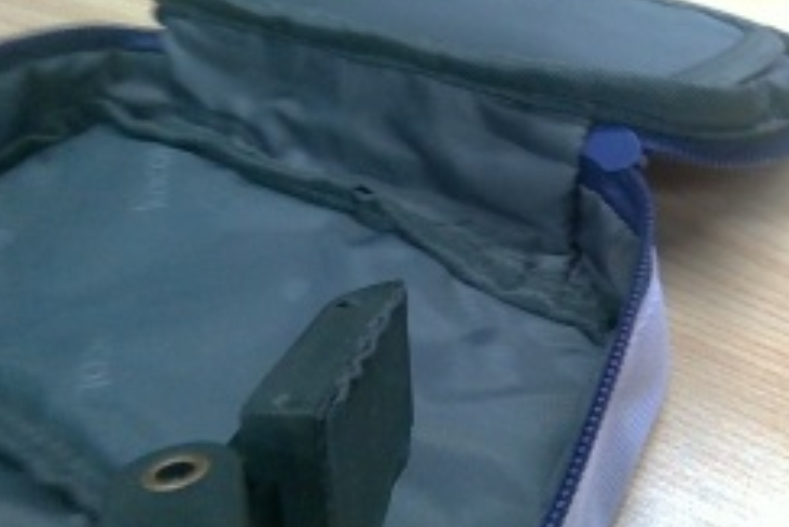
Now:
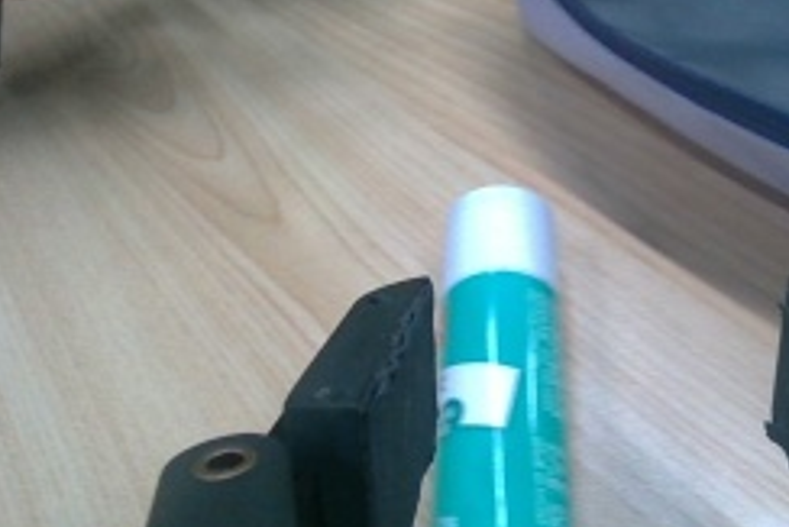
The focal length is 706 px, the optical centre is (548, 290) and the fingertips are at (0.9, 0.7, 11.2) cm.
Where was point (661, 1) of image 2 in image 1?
[18, 248]
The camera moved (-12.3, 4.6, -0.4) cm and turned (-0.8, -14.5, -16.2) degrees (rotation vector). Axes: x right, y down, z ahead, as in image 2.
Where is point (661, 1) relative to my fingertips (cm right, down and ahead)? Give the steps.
Match in image 1: (18, 248)
Lens distortion: small
Without the rotation = (18, 248) rotated by (0.8, 14.5, 16.2) degrees = (283, 140)
Parallax in x = 283 − 661 = -378 px
Pixels from centre = 283 − 548 = -265 px
Depth = (focal length × move right − pixels from centre × move ahead) ÷ parallax = (706 × (-12.3) − (-265) × (-0.4)) ÷ (-378) = (-8683.8 − 106) ÷ (-378) = -8789.8 ÷ (-378) = 23.3 cm
Right of the camera = (x − centre x) × depth ÷ focal length = (661 − 548) × 23.3 ÷ 706 = 3.7 cm
Down from the camera = (y − centre y) × depth ÷ focal length = (1 − 290) × 23.3 ÷ 706 = -9.5 cm
From the fingertips = (right, down, depth) − fingertips = (3.7, -9.5, 23.3) − (0.9, 0.7, 11.2) = (2.8, -10.2, 12.1) cm
Between the fingers? no
